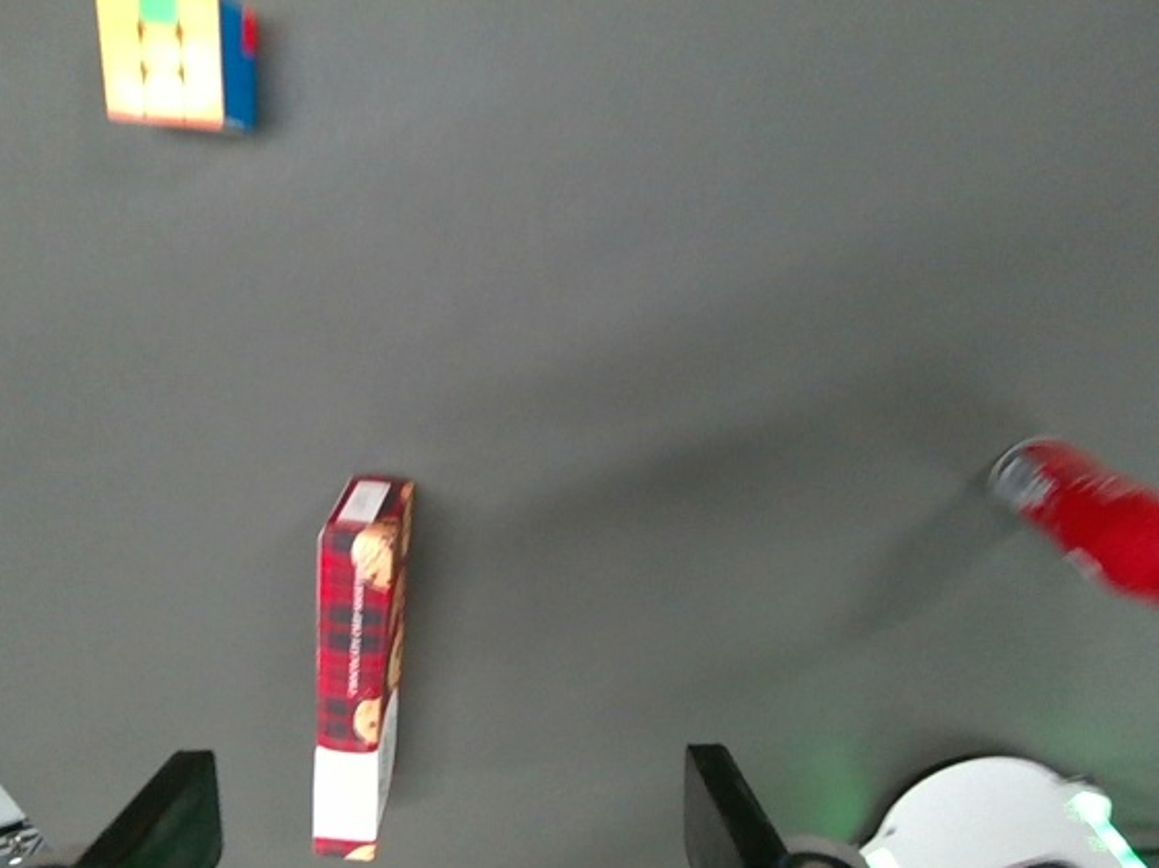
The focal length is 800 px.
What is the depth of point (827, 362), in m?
0.487
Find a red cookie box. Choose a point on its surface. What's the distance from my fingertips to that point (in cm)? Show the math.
Where the fingertips would meet: at (444, 749), depth ≈ 16.3 cm
Red cookie box: at (360, 668), depth ≈ 46.2 cm
Ahead = object depth − fingertip depth = 46.2 − 16.3 = 29.9 cm
Right of the fingertips ≈ -7.1 cm
Down from the fingertips ≈ 4.9 cm
Distance = √(ahead² + right² + down²) = √(29.9² + (-7.1)² + 4.9²) = 31.1 cm
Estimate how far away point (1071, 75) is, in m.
0.430
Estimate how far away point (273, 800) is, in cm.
61.4
